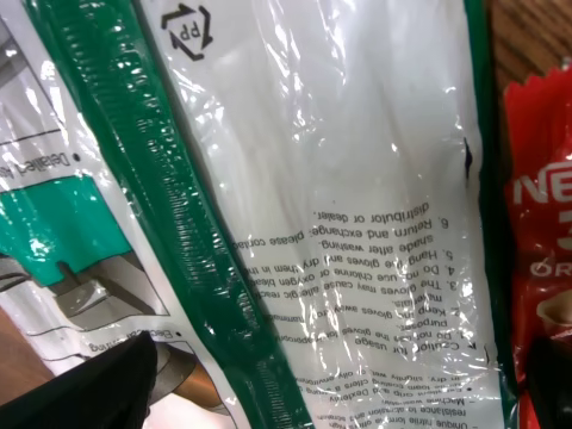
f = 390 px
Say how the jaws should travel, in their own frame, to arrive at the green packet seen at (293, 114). Left by 0.009 m, then up by 0.058 m, then forward by 0.002 m.
